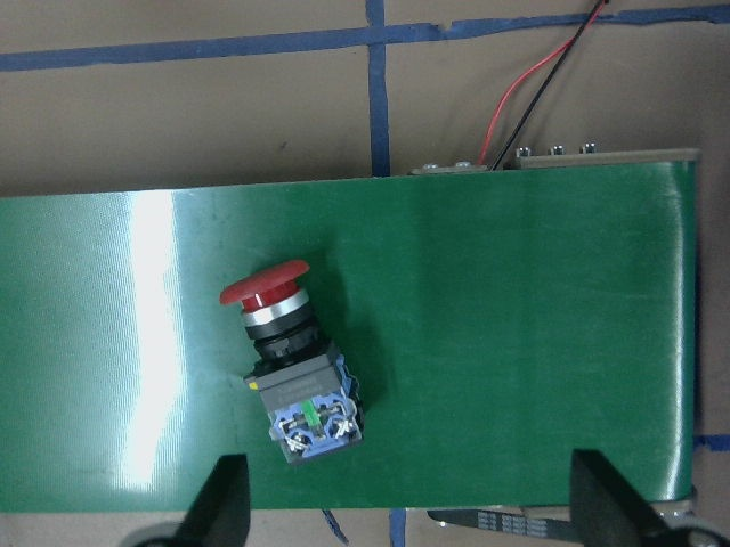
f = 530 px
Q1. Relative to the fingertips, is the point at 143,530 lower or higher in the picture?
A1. lower

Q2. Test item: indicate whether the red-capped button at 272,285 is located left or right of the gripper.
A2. left

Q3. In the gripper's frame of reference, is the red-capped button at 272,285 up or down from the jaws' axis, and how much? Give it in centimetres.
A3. up 4.7

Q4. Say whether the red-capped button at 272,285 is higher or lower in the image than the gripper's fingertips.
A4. higher

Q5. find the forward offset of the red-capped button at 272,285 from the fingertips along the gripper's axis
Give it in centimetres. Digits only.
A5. 6.3

